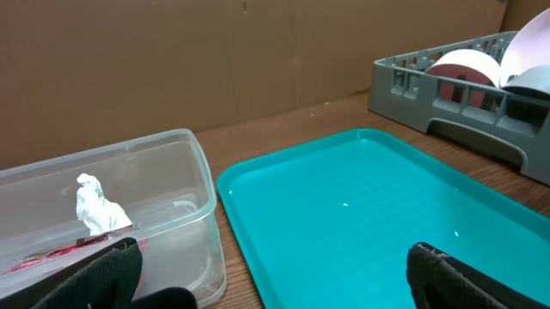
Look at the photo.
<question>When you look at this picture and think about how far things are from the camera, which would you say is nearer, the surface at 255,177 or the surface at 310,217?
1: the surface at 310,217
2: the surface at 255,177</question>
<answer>1</answer>
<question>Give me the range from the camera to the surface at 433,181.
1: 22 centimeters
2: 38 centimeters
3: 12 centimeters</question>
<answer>2</answer>
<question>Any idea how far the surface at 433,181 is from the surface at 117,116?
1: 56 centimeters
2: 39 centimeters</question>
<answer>1</answer>
